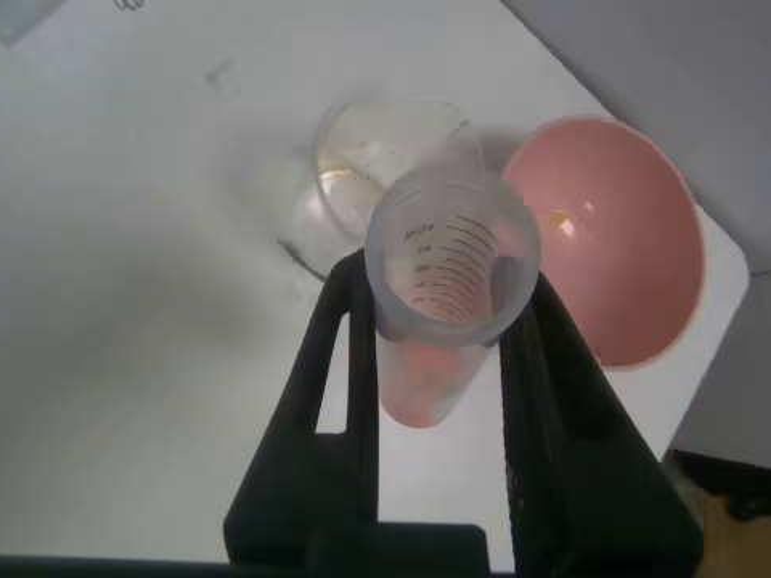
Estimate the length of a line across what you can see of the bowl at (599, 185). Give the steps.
Physical size ≈ 14.6 cm
Edges: (568, 118), (666, 349)
Size in the image = √((666 - 568)² + (349 - 118)²) = 251 px
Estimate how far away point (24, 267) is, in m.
0.268
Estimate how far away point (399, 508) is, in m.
0.316
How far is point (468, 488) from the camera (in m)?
0.332
